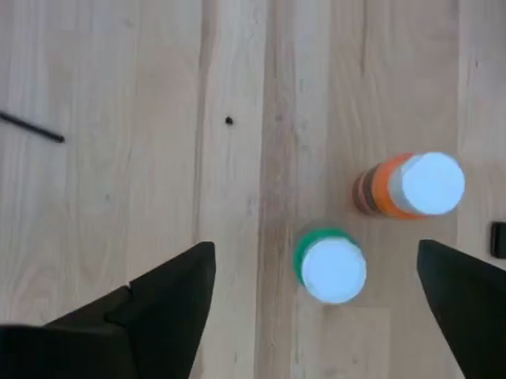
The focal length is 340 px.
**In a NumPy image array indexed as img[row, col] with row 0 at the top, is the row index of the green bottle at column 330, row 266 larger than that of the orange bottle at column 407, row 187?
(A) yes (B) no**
A

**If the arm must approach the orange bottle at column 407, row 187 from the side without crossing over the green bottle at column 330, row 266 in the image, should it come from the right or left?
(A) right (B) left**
A

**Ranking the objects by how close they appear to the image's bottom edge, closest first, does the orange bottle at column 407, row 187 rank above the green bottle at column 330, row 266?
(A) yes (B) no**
B

